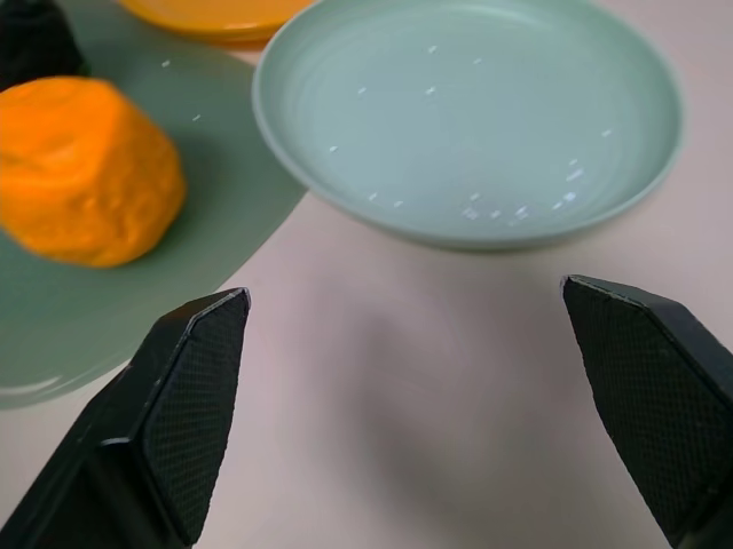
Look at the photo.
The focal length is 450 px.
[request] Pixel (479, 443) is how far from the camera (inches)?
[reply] ~5.7 in
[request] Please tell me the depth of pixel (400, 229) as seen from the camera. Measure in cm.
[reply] ~18.3 cm
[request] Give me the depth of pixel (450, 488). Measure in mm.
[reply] ~138 mm
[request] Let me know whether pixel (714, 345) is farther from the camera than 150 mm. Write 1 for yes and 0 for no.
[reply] 0
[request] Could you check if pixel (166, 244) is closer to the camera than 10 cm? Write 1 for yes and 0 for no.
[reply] 0
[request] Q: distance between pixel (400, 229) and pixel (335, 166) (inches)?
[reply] ~2.0 in
